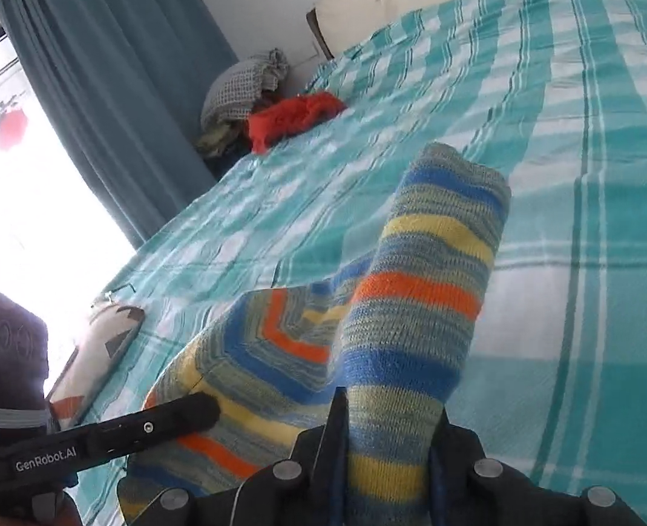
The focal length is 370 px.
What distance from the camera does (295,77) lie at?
210.4 centimetres

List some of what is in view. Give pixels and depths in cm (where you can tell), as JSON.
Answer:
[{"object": "garment", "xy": [427, 262]}, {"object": "blue curtain", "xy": [119, 86], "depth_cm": 163.8}, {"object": "red cloth", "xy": [292, 120], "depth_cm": 125.1}]

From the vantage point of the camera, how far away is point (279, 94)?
2.134m

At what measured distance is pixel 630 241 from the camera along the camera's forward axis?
192 millimetres

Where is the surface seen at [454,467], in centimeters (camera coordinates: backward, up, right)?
(-7.0, -4.5, 2.8)

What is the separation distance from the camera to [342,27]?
1505mm

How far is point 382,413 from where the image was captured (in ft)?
0.268

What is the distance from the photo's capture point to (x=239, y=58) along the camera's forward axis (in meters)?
2.256

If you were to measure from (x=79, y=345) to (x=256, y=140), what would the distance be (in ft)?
3.105

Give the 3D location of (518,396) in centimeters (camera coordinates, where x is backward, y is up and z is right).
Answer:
(-17.0, -7.1, 10.3)

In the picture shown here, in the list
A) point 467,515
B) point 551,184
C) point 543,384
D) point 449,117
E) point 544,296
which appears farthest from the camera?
point 449,117

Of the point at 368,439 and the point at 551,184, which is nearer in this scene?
the point at 368,439

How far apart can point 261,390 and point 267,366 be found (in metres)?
0.012

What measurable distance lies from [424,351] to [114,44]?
2.300m

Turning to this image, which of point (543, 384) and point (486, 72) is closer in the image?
point (543, 384)

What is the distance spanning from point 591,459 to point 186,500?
0.567 ft

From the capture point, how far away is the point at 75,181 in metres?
1.692

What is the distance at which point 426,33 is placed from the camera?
111.9 cm
